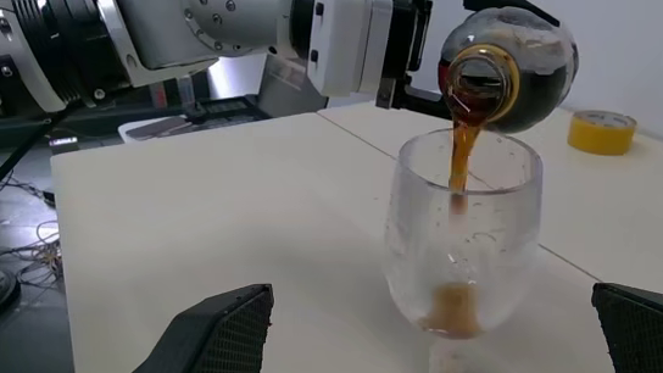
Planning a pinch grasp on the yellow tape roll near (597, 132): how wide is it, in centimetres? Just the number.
8.1

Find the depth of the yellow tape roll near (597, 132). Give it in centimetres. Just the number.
64.0

